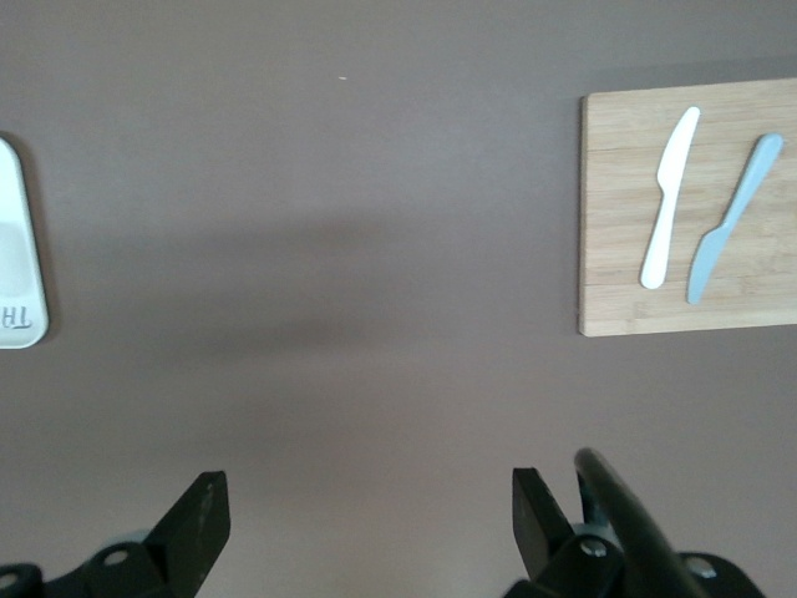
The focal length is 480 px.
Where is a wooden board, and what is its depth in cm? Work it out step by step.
Location: (627, 125)
Edges: (688, 87), (688, 329)
Size in the image = 329 − 87 = 242 px
Physical size ≈ 23.8 cm
Distance = focal length × physical size ÷ size in the image = 480 × 23.8 ÷ 242 = 47.2 cm
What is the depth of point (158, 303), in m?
0.51
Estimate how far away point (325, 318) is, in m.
0.51
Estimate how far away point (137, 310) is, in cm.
50.6
